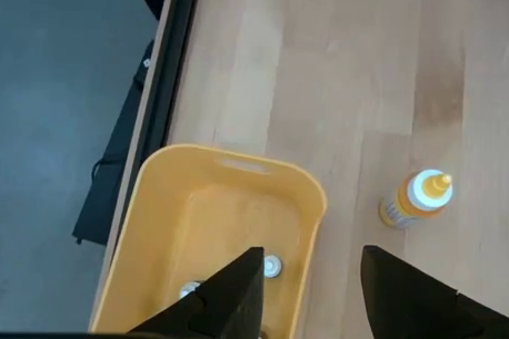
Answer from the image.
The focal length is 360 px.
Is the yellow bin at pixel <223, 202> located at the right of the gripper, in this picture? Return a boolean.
false
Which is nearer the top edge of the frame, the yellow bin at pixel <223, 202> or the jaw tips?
the yellow bin at pixel <223, 202>
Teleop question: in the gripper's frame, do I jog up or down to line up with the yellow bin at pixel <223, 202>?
down
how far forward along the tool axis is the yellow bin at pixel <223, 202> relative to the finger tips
222 mm
